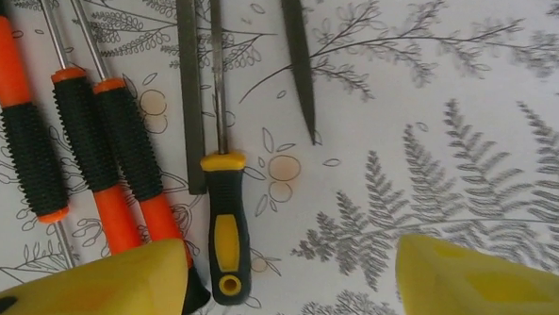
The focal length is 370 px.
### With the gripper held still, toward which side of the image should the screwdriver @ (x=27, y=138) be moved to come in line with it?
Right

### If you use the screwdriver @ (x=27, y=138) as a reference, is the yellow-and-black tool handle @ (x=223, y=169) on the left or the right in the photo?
Right

